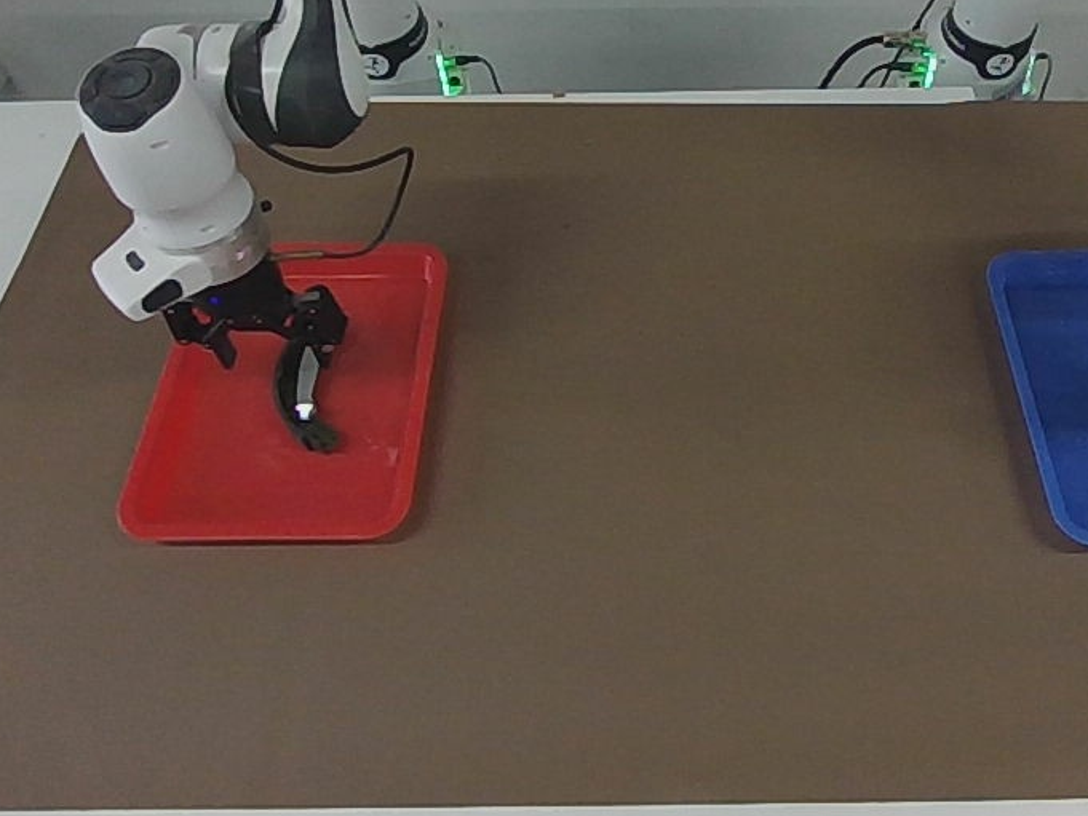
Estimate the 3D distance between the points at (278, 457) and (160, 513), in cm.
11.1
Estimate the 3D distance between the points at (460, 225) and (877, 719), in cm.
67.3
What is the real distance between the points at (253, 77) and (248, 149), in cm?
5.5
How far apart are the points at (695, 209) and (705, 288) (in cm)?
11.3
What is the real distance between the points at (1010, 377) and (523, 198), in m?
0.576
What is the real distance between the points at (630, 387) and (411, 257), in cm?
28.7
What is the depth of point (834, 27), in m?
1.951
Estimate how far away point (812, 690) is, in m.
0.837
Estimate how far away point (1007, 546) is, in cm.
91.3
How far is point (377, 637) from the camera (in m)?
0.856
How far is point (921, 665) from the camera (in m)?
0.849
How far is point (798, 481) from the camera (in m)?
0.947
